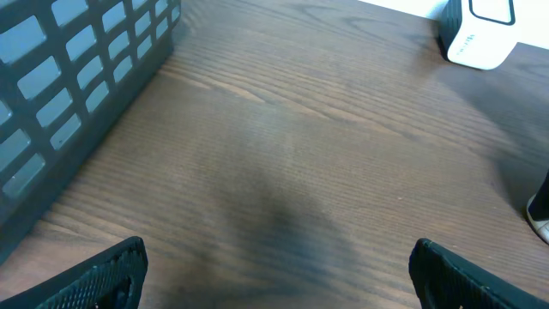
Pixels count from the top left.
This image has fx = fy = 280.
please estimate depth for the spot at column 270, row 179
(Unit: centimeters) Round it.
~24 centimeters
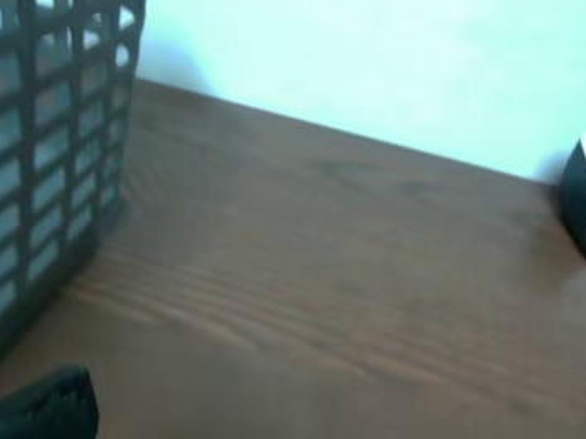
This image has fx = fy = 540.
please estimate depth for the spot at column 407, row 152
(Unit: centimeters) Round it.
~59 centimeters
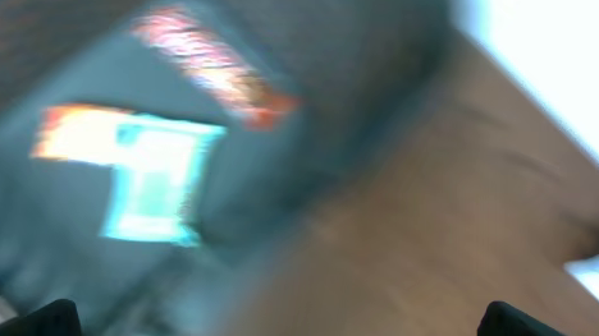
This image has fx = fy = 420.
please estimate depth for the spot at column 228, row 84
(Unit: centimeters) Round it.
~45 centimeters
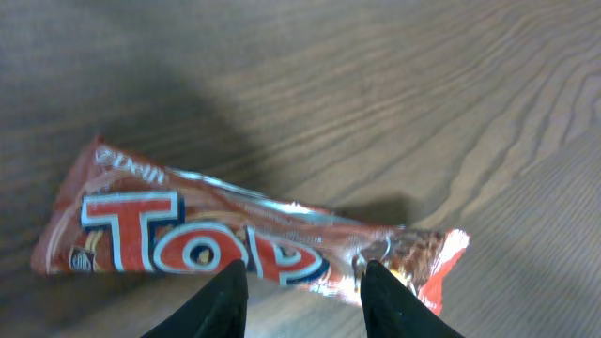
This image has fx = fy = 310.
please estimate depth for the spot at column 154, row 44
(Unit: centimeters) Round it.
~14 centimeters
